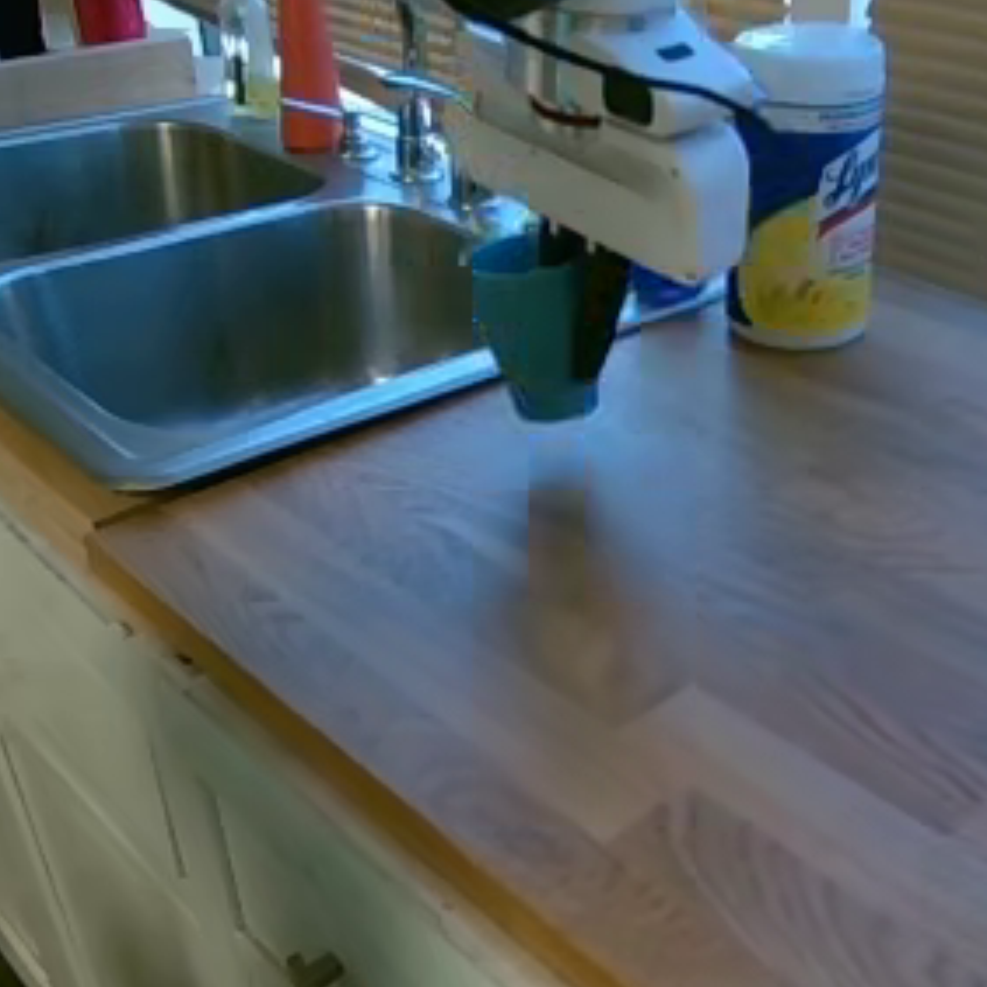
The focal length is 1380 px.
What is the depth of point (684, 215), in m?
0.678
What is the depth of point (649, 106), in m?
0.644
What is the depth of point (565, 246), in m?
0.763
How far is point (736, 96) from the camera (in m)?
0.659
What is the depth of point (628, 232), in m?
0.711
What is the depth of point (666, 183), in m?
0.681
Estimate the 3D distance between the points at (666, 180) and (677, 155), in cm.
2.7
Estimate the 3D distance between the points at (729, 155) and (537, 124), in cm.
12.4
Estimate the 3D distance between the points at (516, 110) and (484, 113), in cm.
2.6
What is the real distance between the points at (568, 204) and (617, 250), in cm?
3.5
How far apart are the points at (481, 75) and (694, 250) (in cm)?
16.7
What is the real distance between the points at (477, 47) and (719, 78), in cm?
17.2
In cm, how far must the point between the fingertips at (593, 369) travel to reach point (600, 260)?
8.1
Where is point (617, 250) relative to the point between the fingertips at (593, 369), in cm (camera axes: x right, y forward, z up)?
1.8, -7.0, 5.5
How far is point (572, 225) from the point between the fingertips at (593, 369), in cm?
9.2
